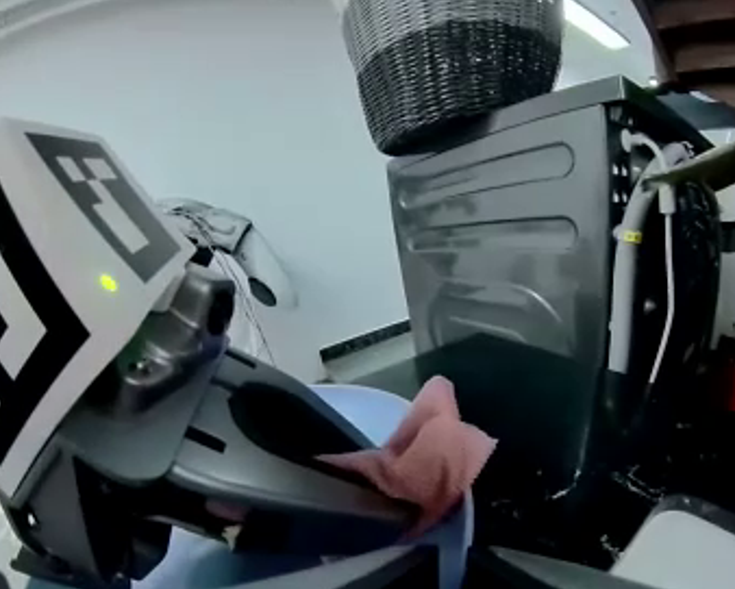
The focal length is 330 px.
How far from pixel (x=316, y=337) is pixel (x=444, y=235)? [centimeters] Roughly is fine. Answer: 153 cm
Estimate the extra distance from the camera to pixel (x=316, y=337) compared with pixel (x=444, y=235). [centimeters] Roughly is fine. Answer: 142 cm
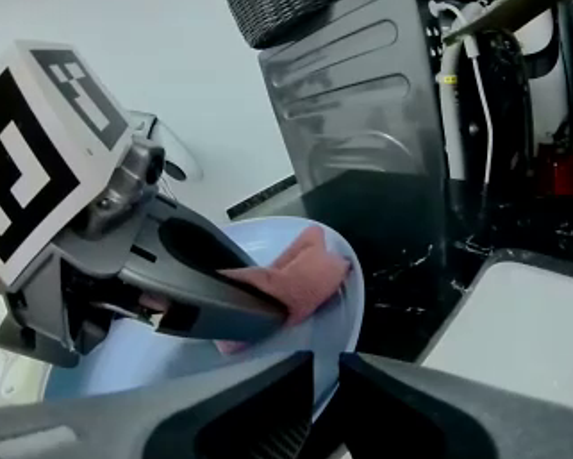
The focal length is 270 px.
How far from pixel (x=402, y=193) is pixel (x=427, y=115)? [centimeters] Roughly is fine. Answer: 20 cm
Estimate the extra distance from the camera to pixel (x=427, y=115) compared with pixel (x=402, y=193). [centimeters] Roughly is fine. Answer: 9 cm
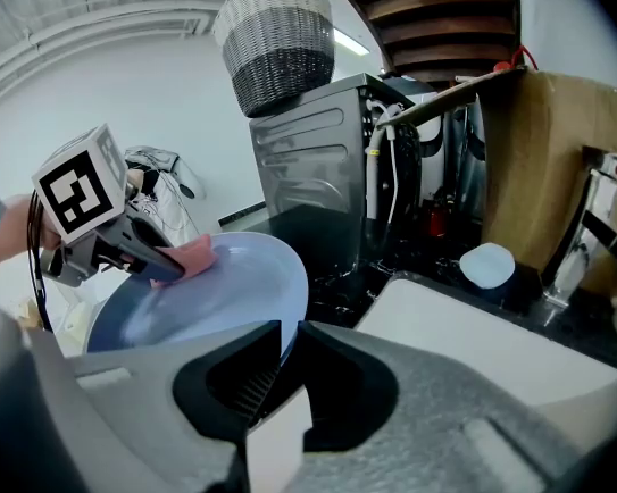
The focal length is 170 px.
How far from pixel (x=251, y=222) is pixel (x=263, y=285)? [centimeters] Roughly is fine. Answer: 181 cm
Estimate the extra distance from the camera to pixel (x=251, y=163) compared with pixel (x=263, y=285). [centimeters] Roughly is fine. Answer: 170 cm
